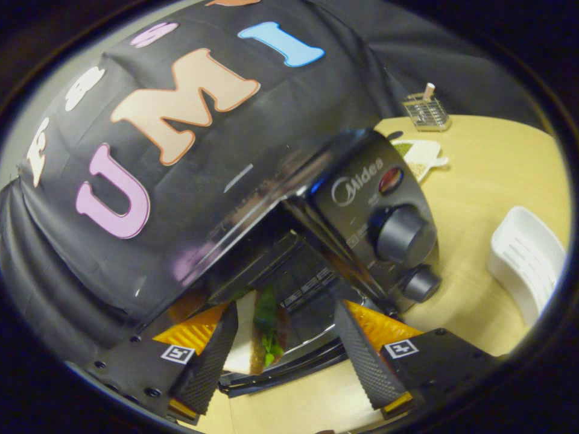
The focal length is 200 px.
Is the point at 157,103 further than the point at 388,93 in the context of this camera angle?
No

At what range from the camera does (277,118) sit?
47.8 cm

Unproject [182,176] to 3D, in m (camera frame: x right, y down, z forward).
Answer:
(-0.292, -0.131, 0.475)

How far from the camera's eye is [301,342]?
178 millimetres

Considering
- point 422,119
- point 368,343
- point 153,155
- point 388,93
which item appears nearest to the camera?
point 368,343

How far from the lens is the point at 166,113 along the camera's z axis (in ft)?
1.25

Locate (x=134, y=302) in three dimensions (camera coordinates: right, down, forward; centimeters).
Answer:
(-61.7, 37.9, 52.8)

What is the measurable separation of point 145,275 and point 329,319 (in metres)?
0.67

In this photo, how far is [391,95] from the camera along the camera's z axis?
1.692 ft

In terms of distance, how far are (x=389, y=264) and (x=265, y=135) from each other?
1.628ft

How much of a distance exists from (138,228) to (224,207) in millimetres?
299

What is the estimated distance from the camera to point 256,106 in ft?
1.48

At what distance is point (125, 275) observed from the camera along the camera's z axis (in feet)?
1.65

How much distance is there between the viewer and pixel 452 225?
0.18 metres

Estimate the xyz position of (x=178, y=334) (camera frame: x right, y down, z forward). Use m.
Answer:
(-0.059, 0.072, 0.075)

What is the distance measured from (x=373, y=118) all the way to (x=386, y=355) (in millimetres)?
704

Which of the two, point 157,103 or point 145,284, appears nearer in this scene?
point 157,103

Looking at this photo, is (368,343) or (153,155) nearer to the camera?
(368,343)

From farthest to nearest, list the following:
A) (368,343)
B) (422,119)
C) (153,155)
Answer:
(153,155) → (422,119) → (368,343)

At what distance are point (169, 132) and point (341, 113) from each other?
1.618 ft

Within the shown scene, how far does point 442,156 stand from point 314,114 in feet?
1.24

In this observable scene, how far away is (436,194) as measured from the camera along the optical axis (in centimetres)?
22.2

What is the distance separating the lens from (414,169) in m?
0.28
